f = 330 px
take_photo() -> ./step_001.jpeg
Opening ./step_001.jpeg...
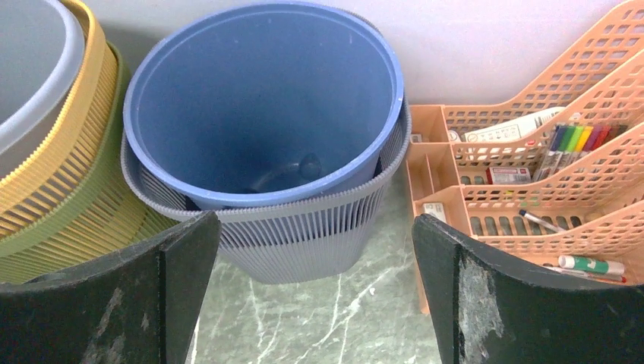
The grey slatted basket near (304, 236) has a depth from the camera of 302 mm.
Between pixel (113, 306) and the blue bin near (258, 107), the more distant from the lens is the blue bin near (258, 107).
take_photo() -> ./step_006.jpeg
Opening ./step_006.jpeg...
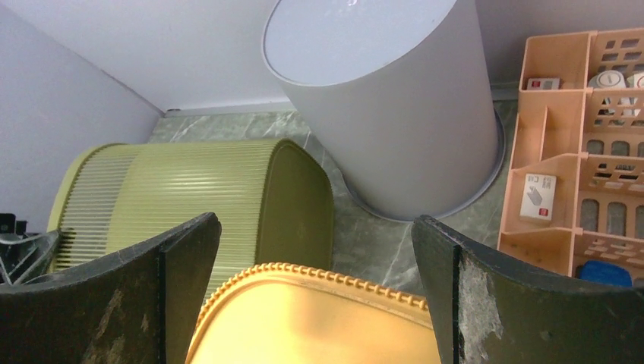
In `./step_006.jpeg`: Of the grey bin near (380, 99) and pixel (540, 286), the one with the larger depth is the grey bin near (380, 99).
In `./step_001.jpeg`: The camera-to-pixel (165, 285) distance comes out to 101 mm.
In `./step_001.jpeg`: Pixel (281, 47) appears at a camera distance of 384 mm.
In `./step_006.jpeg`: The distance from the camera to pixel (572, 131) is 383 mm.
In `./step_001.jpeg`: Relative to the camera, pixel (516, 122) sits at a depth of 558 mm.
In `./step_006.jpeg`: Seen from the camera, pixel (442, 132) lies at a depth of 323 mm.
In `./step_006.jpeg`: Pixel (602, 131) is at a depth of 398 mm.
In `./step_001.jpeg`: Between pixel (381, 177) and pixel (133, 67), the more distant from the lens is pixel (133, 67).
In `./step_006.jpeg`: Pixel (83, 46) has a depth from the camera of 705 mm.
